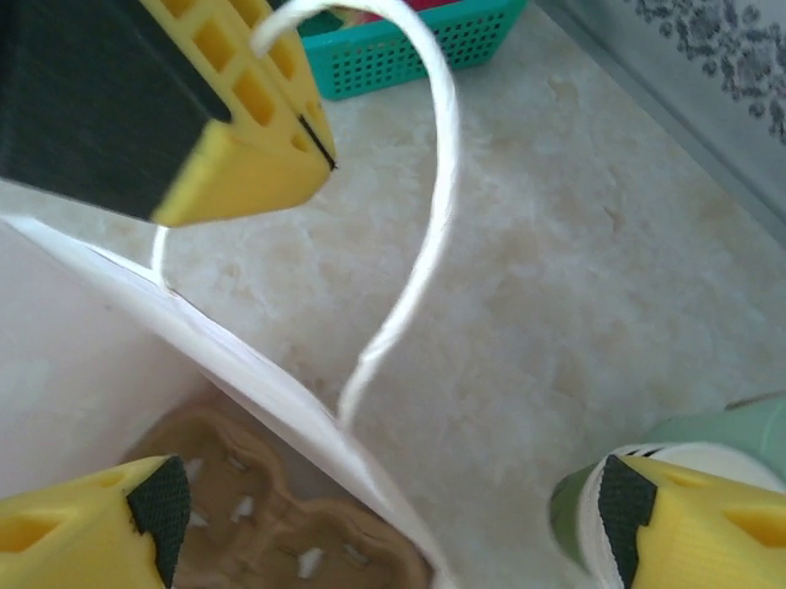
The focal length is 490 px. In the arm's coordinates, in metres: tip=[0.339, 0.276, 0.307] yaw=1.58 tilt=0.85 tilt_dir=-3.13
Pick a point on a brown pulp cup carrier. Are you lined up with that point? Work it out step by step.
Brown pulp cup carrier: at (252, 536)
Spot straight below the gripper: (393, 497)
Error right in the image ~ -0.103 m
Error up in the image ~ -0.027 m
Image right, in the arm's axes = (cos(yaw), sin(yaw)) = (cos(1.58), sin(1.58)) = (-0.009, 1.000)
Image up, in the arm's axes = (-sin(yaw), cos(yaw)) = (-1.000, -0.009)
Move = error right * image right + error up * image up = -0.103 * (-0.009, 1.000) + (-0.027) * (-1.000, -0.009) = (0.028, -0.103) m
New position = tip + move = (0.339, 0.276) + (0.028, -0.103) = (0.367, 0.173) m
Distance to move = sqrt(0.028**2 + (-0.103)**2) = 0.107 m
Lined up (within 0.02 m)? 0.107 >= 0.02, so no
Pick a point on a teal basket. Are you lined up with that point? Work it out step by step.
Teal basket: at (366, 58)
Spot straight below the gripper: (393, 497)
Error right in the image ~ -0.026 m
Error up in the image ~ 0.375 m
Image right, in the arm's axes = (cos(yaw), sin(yaw)) = (cos(1.58), sin(1.58)) = (-0.009, 1.000)
Image up, in the arm's axes = (-sin(yaw), cos(yaw)) = (-1.000, -0.009)
Move = error right * image right + error up * image up = -0.026 * (-0.009, 1.000) + 0.375 * (-1.000, -0.009) = (-0.375, -0.029) m
New position = tip + move = (0.339, 0.276) + (-0.375, -0.029) = (-0.036, 0.247) m
Distance to move = sqrt((-0.375)**2 + (-0.029)**2) = 0.376 m
Lined up (within 0.02 m)? 0.376 >= 0.02, so no
